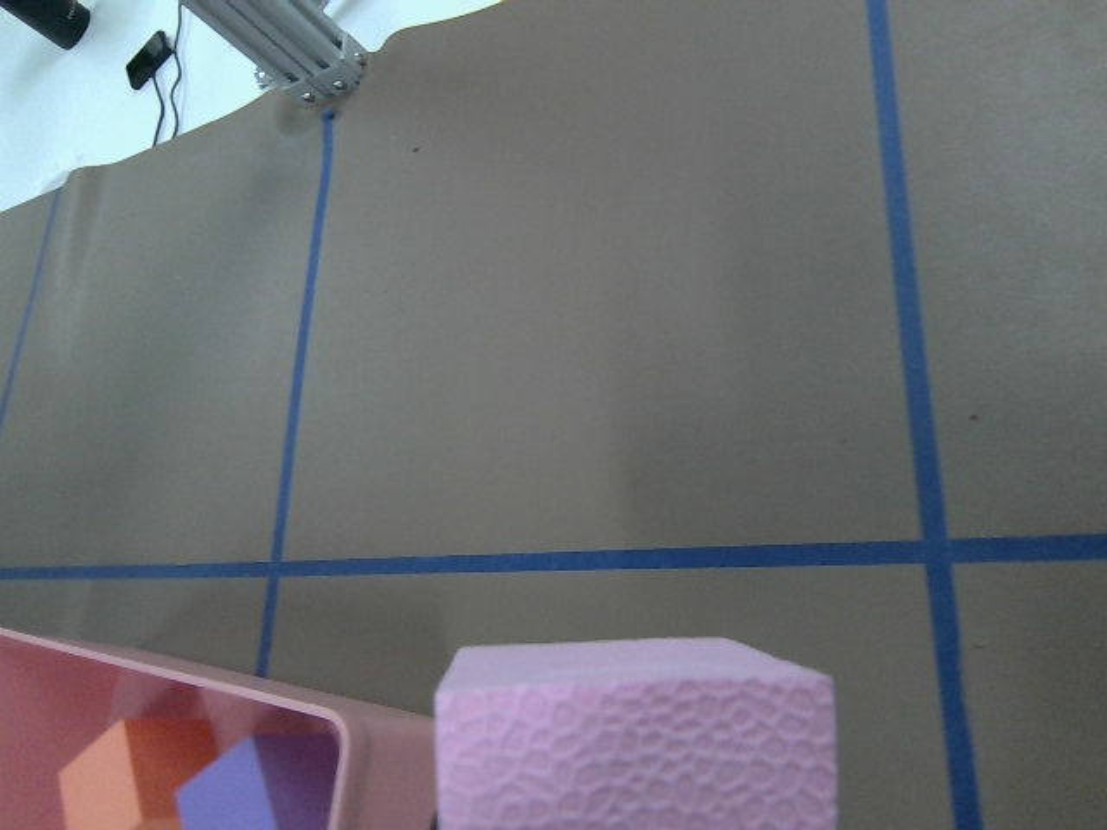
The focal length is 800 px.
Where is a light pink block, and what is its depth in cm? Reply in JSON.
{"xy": [632, 734], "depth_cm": 10.4}
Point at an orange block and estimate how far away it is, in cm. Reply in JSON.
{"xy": [121, 785], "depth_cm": 43.8}
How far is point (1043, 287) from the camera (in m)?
0.35
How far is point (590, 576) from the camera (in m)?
0.41
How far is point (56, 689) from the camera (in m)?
0.52
